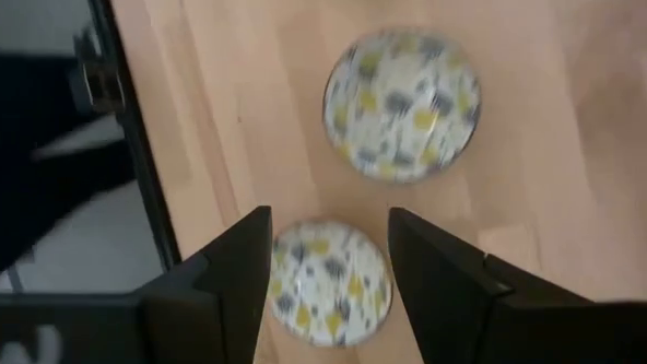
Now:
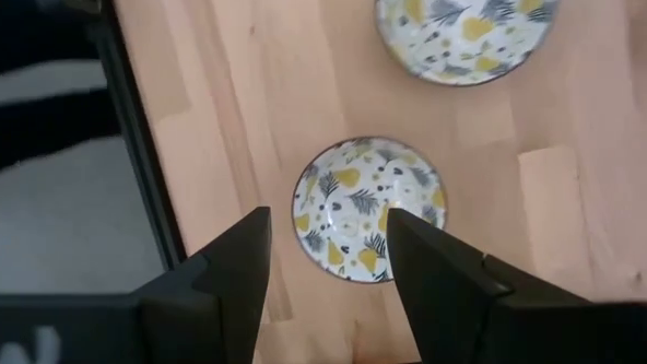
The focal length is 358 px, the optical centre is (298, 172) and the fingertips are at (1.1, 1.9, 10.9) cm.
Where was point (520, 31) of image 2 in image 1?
[457, 127]
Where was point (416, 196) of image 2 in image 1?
[376, 268]
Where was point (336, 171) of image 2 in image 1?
[306, 240]
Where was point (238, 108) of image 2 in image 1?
[230, 180]
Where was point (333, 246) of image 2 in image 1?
[304, 308]
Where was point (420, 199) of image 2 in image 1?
[378, 271]
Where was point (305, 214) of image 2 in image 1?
[278, 279]
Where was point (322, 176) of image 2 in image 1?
[293, 245]
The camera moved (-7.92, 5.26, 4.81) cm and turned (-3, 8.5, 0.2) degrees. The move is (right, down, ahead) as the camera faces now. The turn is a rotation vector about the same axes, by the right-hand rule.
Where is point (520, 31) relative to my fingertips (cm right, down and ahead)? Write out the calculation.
Same point in image 1: (457, 127)
Lens distortion: small
Without the rotation = (457, 127) rotated by (3, -8.5, -0.2) degrees = (398, 110)
Shift in x = 398 - 520 = -122 px
Pixels from centre = 398 - 298 = 100 px
Depth = (focal length * move right - pixels from centre * move ahead) / shift = (358 * (-7.92) - 100 * 4.81) / (-122) = (-2835.36 - 481) / (-122) = -3316.36 / (-122) = 27.2 cm
Right of the camera ≈ 17.1 cm
Down from the camera ≈ -10.9 cm
From the fingertips = (right, down, depth) - fingertips = (17.1, -10.9, 27.2) - (1.1, 1.9, 10.9) = (16.0, -12.8, 16.3) cm
Between the fingers? no
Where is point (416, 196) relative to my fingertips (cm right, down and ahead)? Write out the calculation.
Same point in image 1: (376, 268)
Lens distortion: small
Without the rotation = (376, 268) rotated by (3, -8.5, -0.2) degrees = (321, 246)
Shift in x = 321 - 416 = -95 px
Pixels from centre = 321 - 298 = 23 px
Depth = (focal length * move right - pixels from centre * move ahead) / shift = (358 * (-7.92) - 23 * 4.81) / (-95) = (-2835.36 - 110.63) / (-95) = -2945.99 / (-95) = 31.0 cm
Right of the camera = (x - centre x) * depth / focal length = (416 - 298) * 31.0 / 358 = 10.2 cm
Down from the camera = (y - centre y) * depth / focal length = (196 - 172) * 31.0 / 358 = 2.1 cm
From the fingertips = (right, down, depth) - fingertips = (10.2, 2.1, 31.0) - (1.1, 1.9, 10.9) = (9.1, 0.2, 20.1) cm
Between the fingers? no
